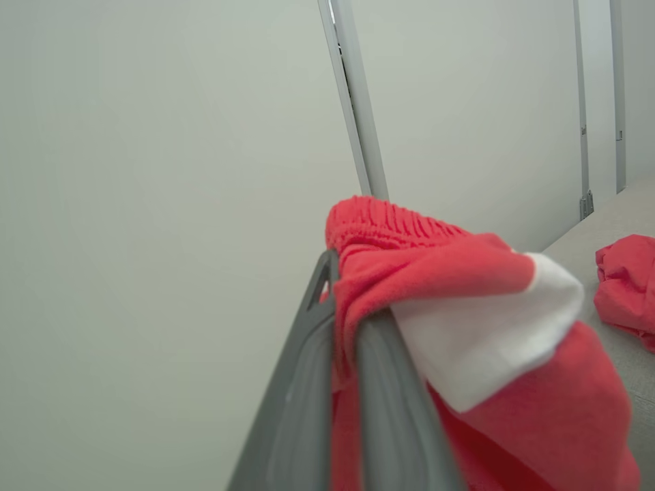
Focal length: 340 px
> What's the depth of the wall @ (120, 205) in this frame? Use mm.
507 mm
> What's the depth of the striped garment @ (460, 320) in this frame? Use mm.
84 mm
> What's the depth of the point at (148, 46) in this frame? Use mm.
493 mm
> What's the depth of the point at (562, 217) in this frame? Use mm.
1304 mm
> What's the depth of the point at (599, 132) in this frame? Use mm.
1266 mm
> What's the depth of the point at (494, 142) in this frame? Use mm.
977 mm
